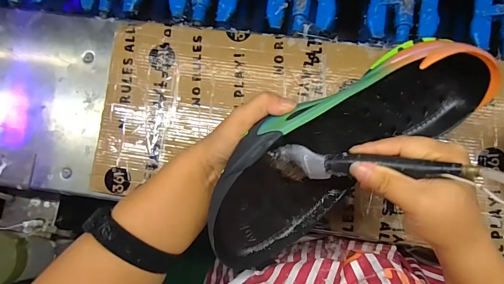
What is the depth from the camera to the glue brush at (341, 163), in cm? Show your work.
Edge pixels: (274, 165), (476, 167)
True size across the line of sight ≈ 15.9 cm
Apparent size = √((476 − 274)² + (167 − 165)²) = 202 px
Focal length ≈ 330 px
Depth = focal length × true size / apparent size = 330 × 15.9 / 202 = 26.0 cm
